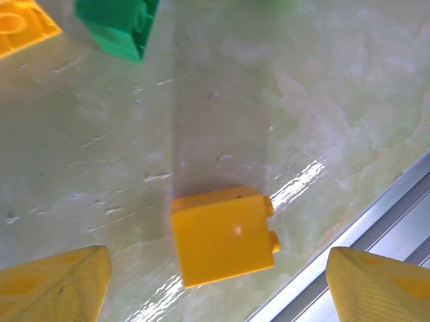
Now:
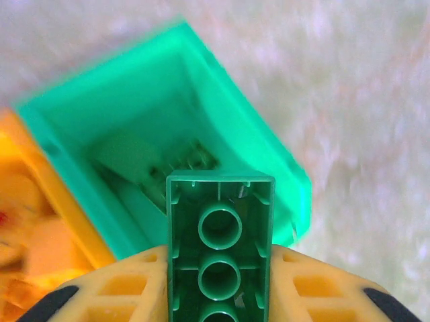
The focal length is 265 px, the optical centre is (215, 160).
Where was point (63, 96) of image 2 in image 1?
out of view
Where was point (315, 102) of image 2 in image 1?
out of view
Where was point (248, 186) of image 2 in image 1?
moved
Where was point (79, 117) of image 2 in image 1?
out of view
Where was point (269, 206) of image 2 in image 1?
moved
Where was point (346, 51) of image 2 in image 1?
out of view
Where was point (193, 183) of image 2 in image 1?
moved
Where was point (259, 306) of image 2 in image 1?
on the gripper
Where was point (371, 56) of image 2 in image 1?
out of view
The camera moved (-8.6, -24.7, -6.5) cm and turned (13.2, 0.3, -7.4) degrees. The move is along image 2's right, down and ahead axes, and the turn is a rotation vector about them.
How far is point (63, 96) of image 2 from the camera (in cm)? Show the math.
In image 1: out of view, so can't triangulate
Depth by eye ≈ 15.7 cm
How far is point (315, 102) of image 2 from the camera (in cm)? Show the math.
In image 1: out of view, so can't triangulate
Depth by eye ≈ 27.2 cm
